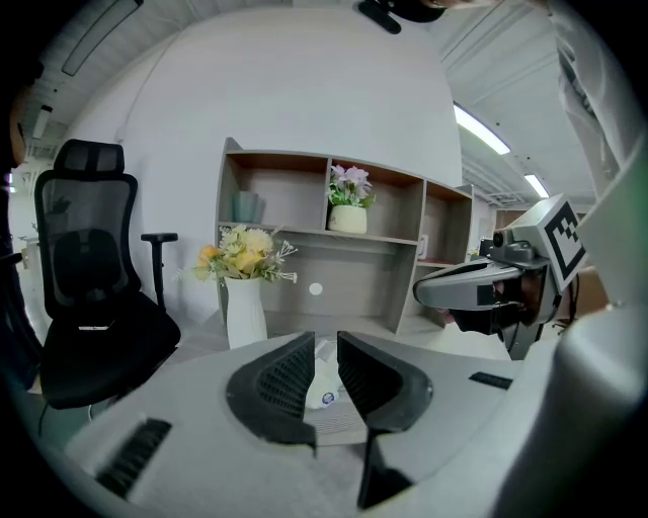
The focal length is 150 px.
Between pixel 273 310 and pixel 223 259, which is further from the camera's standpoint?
pixel 273 310

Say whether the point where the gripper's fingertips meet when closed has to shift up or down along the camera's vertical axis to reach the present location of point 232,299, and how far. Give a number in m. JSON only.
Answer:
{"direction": "down", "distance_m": 0.029}

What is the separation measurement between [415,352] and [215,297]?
724 mm

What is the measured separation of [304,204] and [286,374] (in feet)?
1.70

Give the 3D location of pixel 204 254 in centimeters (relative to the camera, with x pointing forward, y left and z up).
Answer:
(24.3, 22.6, 0.8)

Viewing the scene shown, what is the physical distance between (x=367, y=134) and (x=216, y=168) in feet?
1.94

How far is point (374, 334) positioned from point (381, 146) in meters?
0.71

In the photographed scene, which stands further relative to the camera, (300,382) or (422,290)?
(422,290)

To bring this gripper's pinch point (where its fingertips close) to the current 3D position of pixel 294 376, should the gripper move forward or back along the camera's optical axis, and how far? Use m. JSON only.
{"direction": "back", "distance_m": 0.029}

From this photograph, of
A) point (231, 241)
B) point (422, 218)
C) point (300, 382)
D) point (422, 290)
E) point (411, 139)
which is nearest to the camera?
point (300, 382)

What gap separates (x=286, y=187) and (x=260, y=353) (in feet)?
1.76

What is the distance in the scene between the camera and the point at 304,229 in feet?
1.34

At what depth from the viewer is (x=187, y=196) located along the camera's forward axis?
18.47 inches

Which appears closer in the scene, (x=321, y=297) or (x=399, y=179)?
(x=399, y=179)

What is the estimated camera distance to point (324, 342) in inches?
13.23

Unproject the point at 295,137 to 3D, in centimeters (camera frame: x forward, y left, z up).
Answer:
(46.6, 10.8, 44.4)

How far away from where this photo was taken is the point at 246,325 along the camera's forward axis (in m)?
0.28

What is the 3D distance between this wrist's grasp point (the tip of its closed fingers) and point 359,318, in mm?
551

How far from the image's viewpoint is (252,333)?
0.29 m

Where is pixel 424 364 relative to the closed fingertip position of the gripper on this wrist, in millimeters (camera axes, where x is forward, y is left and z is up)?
(-60, -34, 8)

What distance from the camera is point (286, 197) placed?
51.1 cm

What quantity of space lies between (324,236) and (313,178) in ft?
0.69

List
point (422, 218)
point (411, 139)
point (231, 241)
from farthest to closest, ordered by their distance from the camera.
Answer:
point (411, 139)
point (422, 218)
point (231, 241)

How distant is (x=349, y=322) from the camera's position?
0.57 meters

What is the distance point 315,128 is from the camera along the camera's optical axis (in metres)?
0.47

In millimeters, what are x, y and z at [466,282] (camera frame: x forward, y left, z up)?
(107, -125, -22)

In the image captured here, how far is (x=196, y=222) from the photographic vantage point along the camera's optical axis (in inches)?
19.47
